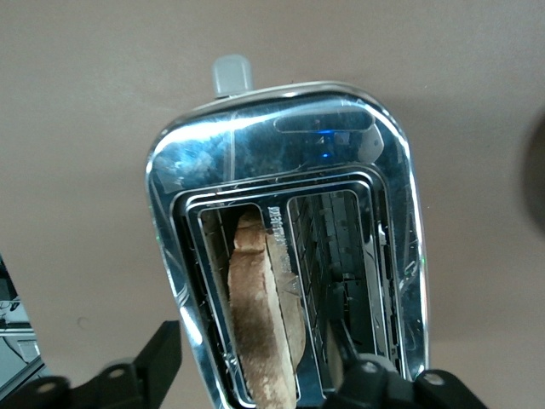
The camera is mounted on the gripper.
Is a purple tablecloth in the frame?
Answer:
no
Point to the toaster, then give the depth in centimeters.
Answer:
[281, 163], 16.9 cm
As seen in the photo, which lies farther from the camera: the spot at pixel [329, 298] or the spot at pixel [396, 227]? Use a full sentence.
Answer:
Of the spot at pixel [329, 298] and the spot at pixel [396, 227], the one with the larger depth is the spot at pixel [329, 298].
